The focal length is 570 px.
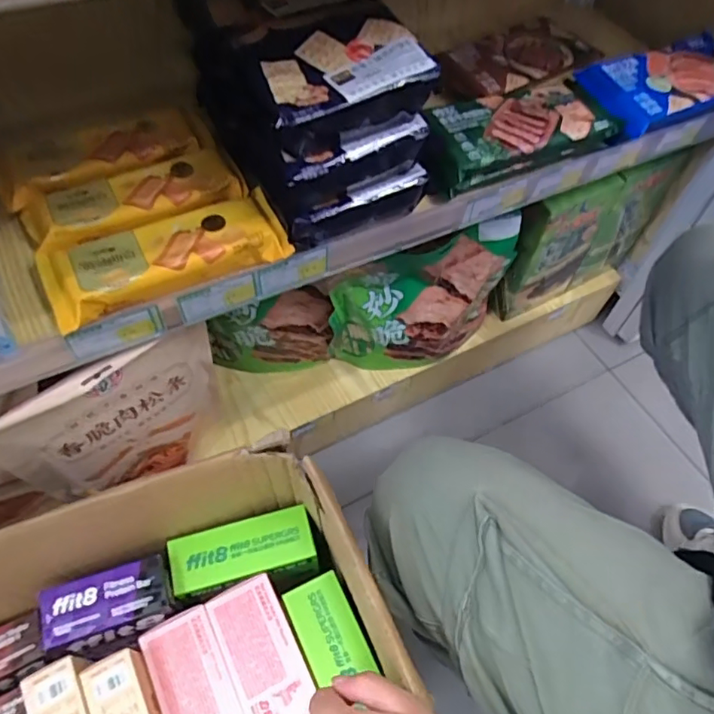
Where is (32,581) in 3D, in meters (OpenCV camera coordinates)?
(-0.295, 0.204, 0.512)

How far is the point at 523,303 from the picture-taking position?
91.1cm

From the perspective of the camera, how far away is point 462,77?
68.7 cm

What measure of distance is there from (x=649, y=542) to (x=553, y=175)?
1.257ft

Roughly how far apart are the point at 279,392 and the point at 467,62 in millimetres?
500

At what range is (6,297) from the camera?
479 mm

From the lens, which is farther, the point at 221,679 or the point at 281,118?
the point at 221,679

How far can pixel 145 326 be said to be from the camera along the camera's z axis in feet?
1.629

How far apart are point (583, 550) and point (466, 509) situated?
0.097m

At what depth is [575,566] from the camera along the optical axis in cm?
43.7

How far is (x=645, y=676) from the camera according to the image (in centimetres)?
39.0

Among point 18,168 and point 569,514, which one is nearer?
point 569,514

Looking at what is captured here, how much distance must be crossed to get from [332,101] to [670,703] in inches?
19.08

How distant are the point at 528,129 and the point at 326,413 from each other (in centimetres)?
45.4

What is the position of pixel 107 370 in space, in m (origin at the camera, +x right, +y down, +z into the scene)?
(-0.224, 0.013, 0.511)

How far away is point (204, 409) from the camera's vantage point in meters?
0.734

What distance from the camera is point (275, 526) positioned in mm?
563

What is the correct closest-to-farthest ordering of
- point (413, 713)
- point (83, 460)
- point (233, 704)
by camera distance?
point (413, 713) < point (233, 704) < point (83, 460)

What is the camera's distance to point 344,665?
0.496 metres

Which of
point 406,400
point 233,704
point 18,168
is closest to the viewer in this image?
point 233,704

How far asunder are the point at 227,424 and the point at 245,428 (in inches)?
1.16

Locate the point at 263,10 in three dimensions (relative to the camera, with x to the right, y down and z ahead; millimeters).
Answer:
(-81, -303, 505)

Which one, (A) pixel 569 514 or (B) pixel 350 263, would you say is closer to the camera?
(A) pixel 569 514
